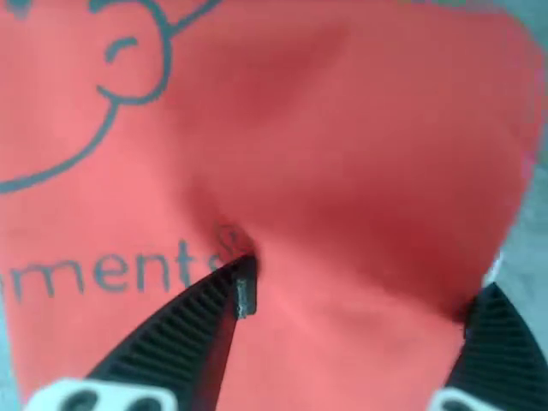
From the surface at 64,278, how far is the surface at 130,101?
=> Straight line: 6.7 centimeters.
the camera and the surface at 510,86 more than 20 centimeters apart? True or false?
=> False
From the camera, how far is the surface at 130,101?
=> Roughly 11.4 centimeters from the viewpoint.
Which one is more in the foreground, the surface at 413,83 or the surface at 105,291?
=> That would be the surface at 413,83.
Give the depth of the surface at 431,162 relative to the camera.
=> It's roughly 11.4 centimeters from the lens.
